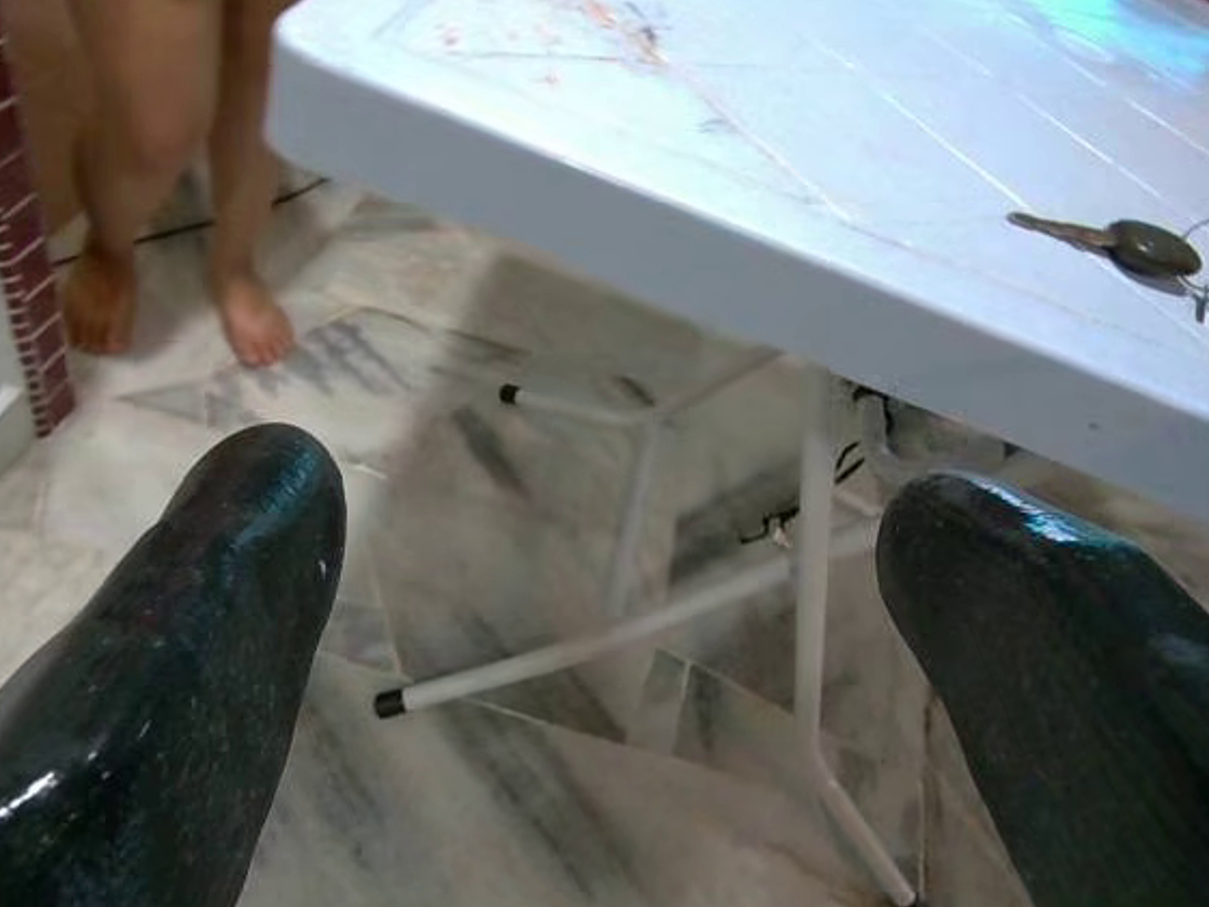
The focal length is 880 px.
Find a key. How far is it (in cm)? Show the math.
Location: (1149, 250)
Edges: (1009, 215), (1201, 263)
Span in the image = √((1201 − 1009)² + (263 − 215)²) = 198 px
Physical span ≈ 8.6 cm
Distance = focal length × physical span / span in the image = 880 × 8.6 / 198 = 38.2 cm
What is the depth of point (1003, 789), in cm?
8.0
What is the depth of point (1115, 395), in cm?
30.7
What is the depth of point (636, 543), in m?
1.098
